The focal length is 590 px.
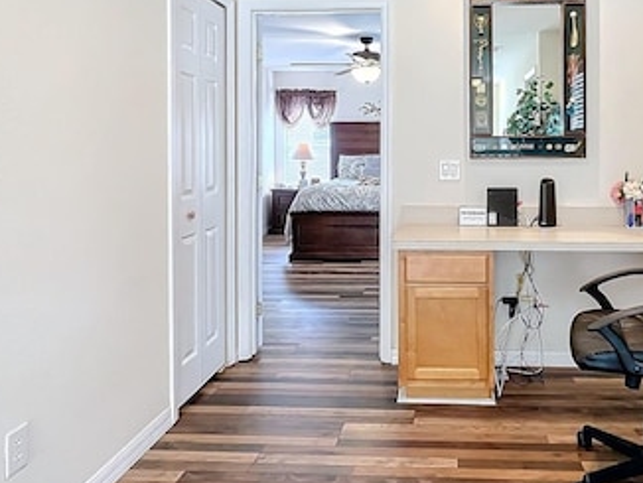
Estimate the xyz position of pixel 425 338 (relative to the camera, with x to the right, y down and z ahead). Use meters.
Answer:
(0.52, 0.46, 2.88)

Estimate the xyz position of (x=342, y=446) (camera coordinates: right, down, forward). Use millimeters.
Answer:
(111, 842, 2604)

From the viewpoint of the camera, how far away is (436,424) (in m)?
2.72

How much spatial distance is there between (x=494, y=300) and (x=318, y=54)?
5357 millimetres

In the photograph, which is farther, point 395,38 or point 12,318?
point 395,38

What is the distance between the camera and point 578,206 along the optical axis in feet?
10.3

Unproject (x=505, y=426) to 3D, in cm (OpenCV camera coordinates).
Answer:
(84, 83, 265)

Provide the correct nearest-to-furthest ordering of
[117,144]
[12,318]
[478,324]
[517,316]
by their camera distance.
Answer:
1. [12,318]
2. [117,144]
3. [478,324]
4. [517,316]

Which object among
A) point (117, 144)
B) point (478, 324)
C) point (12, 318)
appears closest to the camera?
point (12, 318)

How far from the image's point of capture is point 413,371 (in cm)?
292

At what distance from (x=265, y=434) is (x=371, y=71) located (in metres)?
4.43

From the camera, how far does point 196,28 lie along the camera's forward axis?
299 centimetres

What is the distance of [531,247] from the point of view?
263 centimetres

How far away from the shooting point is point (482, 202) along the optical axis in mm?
3278

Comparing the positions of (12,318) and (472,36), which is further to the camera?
(472,36)

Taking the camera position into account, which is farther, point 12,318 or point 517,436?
point 517,436

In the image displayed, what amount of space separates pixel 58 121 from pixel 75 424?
40.3 inches

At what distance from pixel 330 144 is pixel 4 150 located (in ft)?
23.8

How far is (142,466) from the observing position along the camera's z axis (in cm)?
261

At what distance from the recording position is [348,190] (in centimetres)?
662

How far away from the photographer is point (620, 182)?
3068 mm

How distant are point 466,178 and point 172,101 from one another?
1613 mm

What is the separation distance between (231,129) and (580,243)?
79.8 inches
